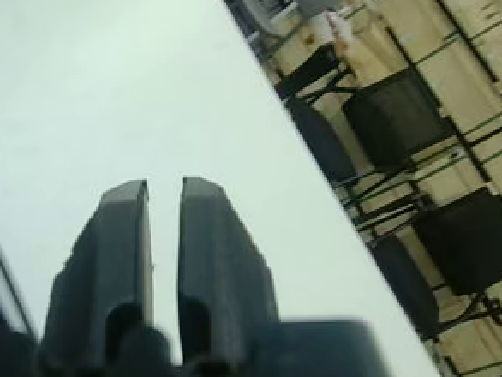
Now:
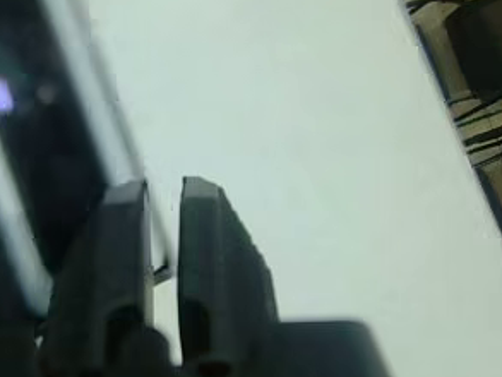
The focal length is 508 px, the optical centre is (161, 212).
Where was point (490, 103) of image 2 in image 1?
[392, 176]
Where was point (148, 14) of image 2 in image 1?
[39, 163]
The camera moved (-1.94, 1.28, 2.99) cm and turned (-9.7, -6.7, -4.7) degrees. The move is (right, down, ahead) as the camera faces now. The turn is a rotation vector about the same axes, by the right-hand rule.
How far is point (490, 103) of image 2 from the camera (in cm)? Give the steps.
In image 1: (392, 176)
Lens distortion: small
Corrected for the turn = (392, 176) rotated by (9.7, 6.7, 4.7) degrees = (481, 106)
Shift in x = 481 − 490 = -9 px, too small to triangulate
Estimated depth ≈ 216.9 cm
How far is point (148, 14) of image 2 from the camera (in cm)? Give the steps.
In image 1: (39, 163)
Lens distortion: small
Corrected for the turn = (39, 163) rotated by (9.7, 6.7, 4.7) degrees = (106, 68)
Shift in y = 68 − 14 = 54 px
Pixels from centre = 68 − 212 = -144 px
Depth = (focal length × move down − pixels from centre × move ahead) ÷ shift = (508 × 1.28 − (-144) × 2.99) ÷ 54 = (650.24 − (-430.56)) ÷ 54 = 1080.8 ÷ 54 = 20.0 cm
